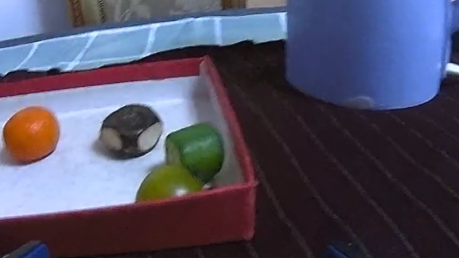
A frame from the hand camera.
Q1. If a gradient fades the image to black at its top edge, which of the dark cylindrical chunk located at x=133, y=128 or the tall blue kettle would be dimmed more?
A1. The tall blue kettle.

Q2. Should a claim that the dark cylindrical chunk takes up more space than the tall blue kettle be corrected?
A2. Yes.

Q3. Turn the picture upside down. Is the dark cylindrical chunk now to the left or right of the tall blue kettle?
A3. Right.

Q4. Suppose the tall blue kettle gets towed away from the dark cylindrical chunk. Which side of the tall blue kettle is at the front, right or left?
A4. Right.

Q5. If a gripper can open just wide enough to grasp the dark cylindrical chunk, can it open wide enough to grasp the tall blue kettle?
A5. No.

